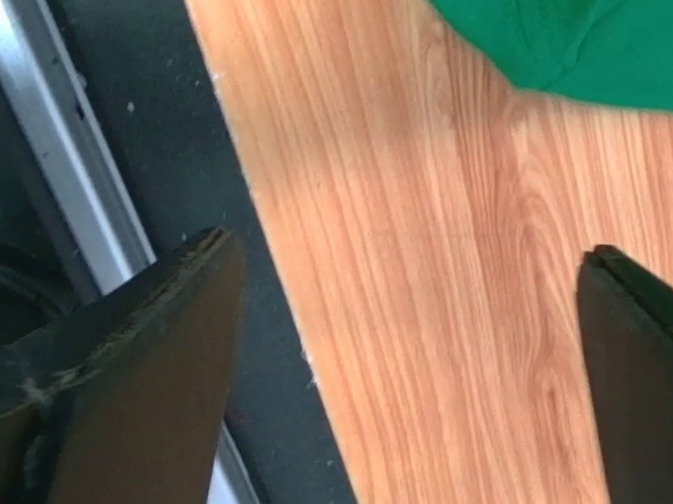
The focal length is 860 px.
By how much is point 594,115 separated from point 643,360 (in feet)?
0.42

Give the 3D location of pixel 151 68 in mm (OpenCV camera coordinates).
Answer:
(-48, -49, 225)

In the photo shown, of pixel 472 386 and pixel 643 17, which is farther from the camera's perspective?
pixel 472 386

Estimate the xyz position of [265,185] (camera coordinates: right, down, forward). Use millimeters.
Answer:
(-19, -18, 233)

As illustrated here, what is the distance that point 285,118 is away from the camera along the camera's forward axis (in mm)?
220

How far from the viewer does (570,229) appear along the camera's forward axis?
0.796 ft

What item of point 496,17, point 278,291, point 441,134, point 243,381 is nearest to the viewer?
point 496,17

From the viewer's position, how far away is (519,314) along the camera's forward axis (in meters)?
0.26

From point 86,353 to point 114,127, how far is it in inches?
6.07

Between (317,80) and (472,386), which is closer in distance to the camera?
(317,80)

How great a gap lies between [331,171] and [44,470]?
159 mm

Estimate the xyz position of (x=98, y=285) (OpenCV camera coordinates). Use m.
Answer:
(-0.065, 0.009, 0.245)

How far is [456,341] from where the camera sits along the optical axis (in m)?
0.27

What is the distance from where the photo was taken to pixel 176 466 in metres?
0.12

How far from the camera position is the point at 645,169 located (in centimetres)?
23.1

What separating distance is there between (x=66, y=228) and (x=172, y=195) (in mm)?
31

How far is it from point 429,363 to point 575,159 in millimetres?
83

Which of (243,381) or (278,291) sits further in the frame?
(243,381)

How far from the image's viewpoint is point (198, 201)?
249 mm

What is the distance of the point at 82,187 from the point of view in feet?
0.76

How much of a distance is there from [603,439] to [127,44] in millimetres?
155

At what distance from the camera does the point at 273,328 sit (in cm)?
27.2

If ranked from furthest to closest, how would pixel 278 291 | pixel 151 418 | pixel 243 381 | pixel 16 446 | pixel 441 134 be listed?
1. pixel 243 381
2. pixel 278 291
3. pixel 441 134
4. pixel 151 418
5. pixel 16 446
